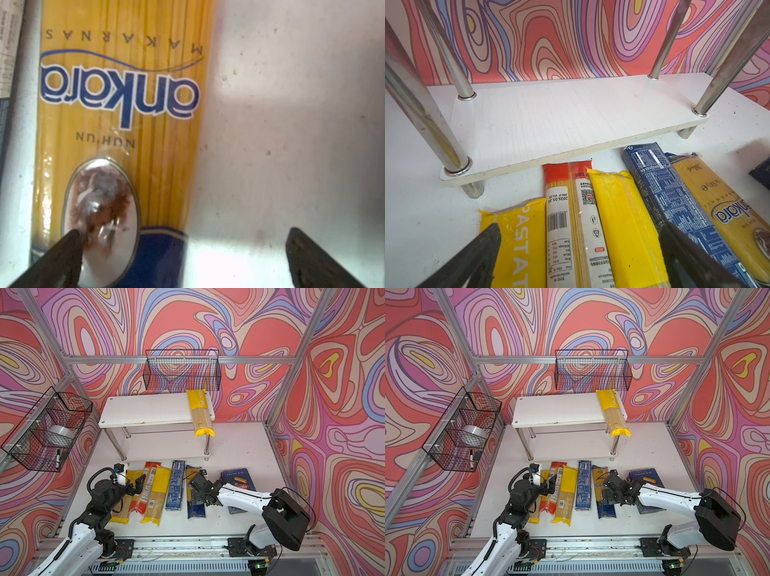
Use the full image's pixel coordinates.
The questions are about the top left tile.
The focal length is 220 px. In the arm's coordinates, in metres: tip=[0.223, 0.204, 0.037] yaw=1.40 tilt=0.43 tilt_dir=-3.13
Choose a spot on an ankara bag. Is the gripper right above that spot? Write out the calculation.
Ankara bag: pixel (125, 59)
Where the gripper would land: (179, 231)
Offset right in the image ≈ -0.023 m
Offset up in the image ≈ 0.074 m
Image right, in the arm's axes = (cos(yaw), sin(yaw)) = (cos(1.40), sin(1.40)) = (0.170, 0.985)
Image up, in the arm's axes = (-sin(yaw), cos(yaw)) = (-0.985, 0.170)
Move = offset right * image right + offset up * image up = -0.023 * (0.170, 0.985) + 0.074 * (-0.985, 0.170) = (-0.077, -0.010) m
Goal = tip + move = (0.223, 0.204) + (-0.077, -0.010) = (0.146, 0.194) m
Distance to move = sqrt((-0.077)^2 + (-0.010)^2) = 0.078 m
Lined up (within 0.02 m)? 0.078 >= 0.02, so no
